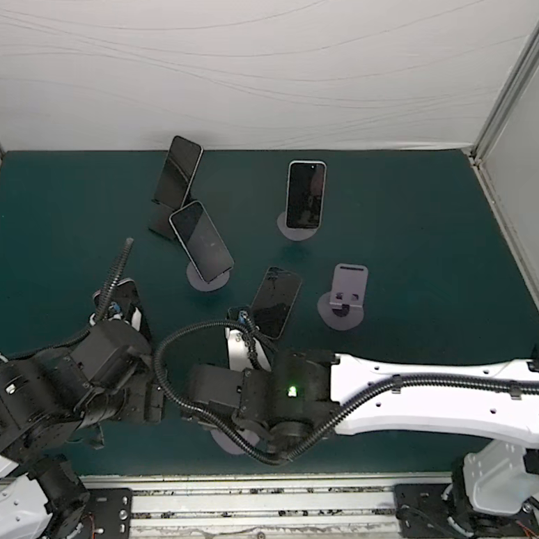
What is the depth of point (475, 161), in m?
1.266
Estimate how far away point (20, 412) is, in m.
0.471
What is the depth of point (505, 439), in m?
0.426
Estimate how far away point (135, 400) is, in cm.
63.1
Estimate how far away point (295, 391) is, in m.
0.486
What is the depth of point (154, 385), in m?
0.656
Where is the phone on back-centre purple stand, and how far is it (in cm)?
(191, 223), 94.8 cm
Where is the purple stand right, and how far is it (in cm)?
(342, 308), 91.9 cm
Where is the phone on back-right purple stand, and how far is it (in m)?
(304, 207), 1.037 m
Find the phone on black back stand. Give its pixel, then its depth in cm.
(177, 164), 138.7 cm
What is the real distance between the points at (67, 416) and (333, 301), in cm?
56.2
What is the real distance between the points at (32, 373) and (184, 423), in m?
0.161
